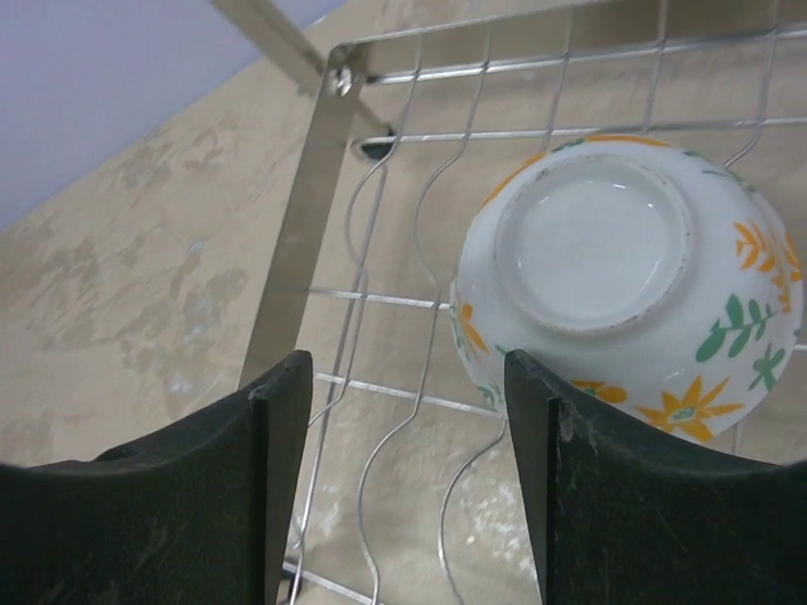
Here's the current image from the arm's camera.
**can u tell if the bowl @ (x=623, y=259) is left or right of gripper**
Should be right.

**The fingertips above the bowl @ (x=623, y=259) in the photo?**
No.

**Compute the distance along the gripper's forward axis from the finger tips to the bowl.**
About 0.009 meters, forward only.

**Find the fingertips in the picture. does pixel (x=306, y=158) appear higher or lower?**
Pixel (x=306, y=158) is higher in the picture.

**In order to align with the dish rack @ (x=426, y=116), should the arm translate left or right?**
Right, as far as I can tell.

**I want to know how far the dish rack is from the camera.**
Its depth is about 0.303 meters.

